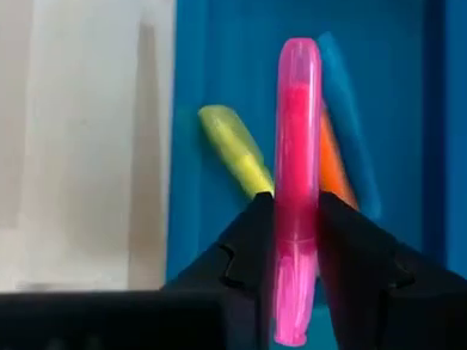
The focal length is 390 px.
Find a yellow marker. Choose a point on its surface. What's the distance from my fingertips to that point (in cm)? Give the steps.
Where the fingertips would meet: pixel (298, 208), depth ≈ 10.9 cm
Yellow marker: pixel (226, 130), depth ≈ 16.9 cm
Ahead = object depth - fingertip depth = 16.9 - 10.9 = 6.0 cm
Right of the fingertips ≈ -2.5 cm
Down from the fingertips ≈ -2.3 cm
Distance = sqrt(ahead^2 + right^2 + down^2) = sqrt(6.0^2 + (-2.5)^2 + (-2.3)^2) = 6.9 cm
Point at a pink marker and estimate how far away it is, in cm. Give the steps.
Position in the image: (297, 117)
Opposite edges: (274, 191), (317, 192)
Size in pixels = sqrt((317 - 274)^2 + (192 - 191)^2) = 43 px
Actual size ≈ 1.0 cm
Depth = focal length * actual size / size in pixels = 390 * 1.0 / 43 = 9.1 cm
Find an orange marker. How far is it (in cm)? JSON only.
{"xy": [335, 183], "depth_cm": 16.9}
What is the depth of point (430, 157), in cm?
18.0
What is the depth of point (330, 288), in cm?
8.8
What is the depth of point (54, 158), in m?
0.162
